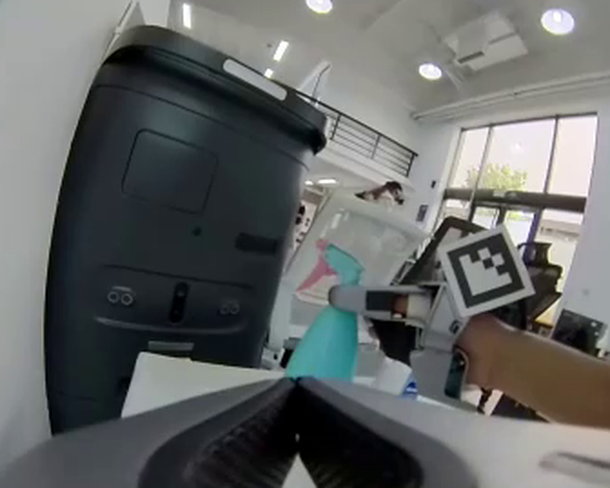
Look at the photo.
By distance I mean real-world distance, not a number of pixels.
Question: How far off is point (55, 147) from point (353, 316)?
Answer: 0.45 meters

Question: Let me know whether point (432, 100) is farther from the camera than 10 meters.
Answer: Nope

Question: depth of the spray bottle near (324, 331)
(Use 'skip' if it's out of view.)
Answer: 0.30 meters

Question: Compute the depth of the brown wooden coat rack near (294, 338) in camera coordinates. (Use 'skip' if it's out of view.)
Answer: skip

